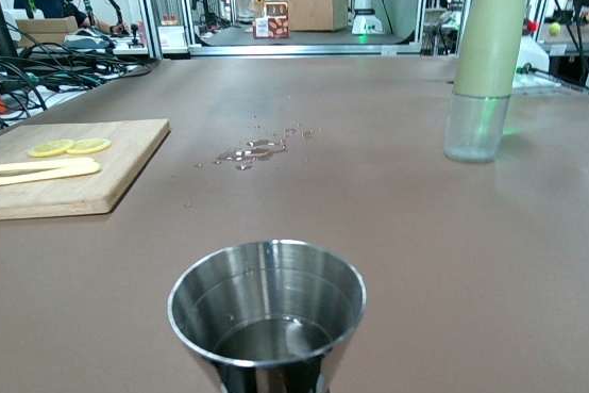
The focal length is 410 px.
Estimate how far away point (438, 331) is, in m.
0.273
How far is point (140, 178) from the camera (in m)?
0.514
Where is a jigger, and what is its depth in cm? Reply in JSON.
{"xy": [268, 311], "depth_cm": 13.2}
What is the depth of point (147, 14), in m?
1.549
